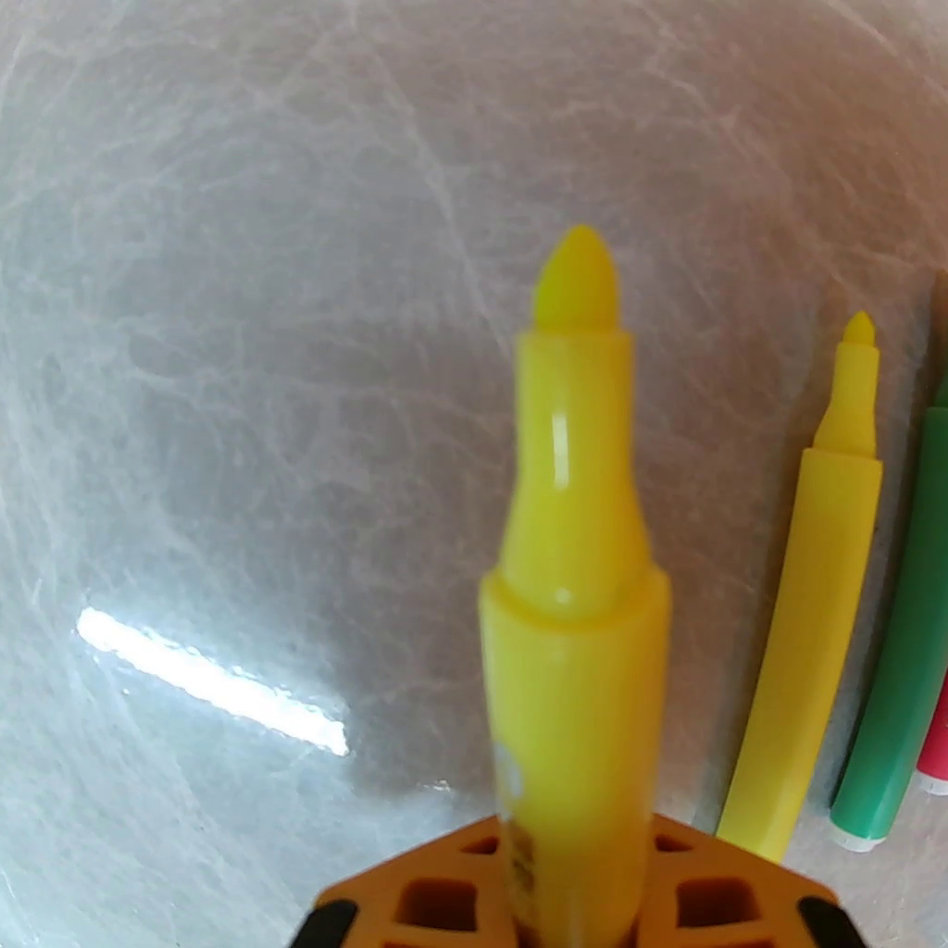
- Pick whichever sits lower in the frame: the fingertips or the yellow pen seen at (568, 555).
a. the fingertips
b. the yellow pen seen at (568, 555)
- a.
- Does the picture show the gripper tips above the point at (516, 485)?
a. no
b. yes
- a.
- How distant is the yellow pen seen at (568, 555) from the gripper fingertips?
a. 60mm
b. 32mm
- a.
